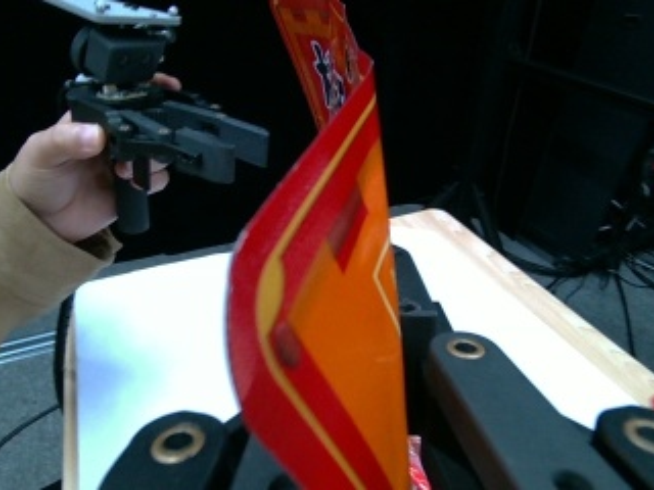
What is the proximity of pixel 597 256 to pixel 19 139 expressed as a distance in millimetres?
1812

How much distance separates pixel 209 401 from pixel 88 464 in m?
0.109

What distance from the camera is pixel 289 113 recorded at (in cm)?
125.7

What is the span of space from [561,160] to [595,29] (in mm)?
412

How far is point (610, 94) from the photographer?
42.90 inches

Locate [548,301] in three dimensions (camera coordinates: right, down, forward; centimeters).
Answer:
(29.0, 7.4, 57.9)

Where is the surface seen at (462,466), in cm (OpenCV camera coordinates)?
(2.0, 3.3, 6.6)

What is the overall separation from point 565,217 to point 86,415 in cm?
164.2

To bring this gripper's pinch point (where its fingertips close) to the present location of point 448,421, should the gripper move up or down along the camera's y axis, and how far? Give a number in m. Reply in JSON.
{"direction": "down", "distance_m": 0.022}

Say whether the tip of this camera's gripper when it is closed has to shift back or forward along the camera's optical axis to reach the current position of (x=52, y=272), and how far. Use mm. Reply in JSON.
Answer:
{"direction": "forward", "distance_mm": 236}

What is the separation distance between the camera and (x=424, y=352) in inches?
3.23

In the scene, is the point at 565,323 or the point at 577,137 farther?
the point at 577,137

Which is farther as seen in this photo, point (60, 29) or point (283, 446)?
point (60, 29)

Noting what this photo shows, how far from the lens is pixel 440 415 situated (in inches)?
2.92

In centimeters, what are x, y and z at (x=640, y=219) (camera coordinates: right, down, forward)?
(123.8, -10.1, 173.6)

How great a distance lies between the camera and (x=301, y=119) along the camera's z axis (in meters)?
1.286

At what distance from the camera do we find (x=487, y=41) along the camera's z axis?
4.479 ft

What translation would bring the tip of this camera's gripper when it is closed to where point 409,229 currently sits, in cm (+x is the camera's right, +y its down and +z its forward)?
(11.9, -3.0, 57.8)

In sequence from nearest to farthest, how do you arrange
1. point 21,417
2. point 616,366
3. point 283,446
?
point 283,446 < point 616,366 < point 21,417

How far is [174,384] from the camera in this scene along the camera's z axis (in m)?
0.440

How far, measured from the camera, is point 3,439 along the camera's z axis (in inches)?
42.23

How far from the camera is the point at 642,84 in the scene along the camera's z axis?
1268mm

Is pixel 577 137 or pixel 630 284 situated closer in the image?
pixel 577 137

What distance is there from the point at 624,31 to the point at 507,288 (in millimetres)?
1133

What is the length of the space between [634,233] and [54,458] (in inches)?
81.22

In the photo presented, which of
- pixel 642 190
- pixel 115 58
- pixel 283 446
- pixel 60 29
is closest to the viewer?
pixel 283 446

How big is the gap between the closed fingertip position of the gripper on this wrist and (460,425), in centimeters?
5.4
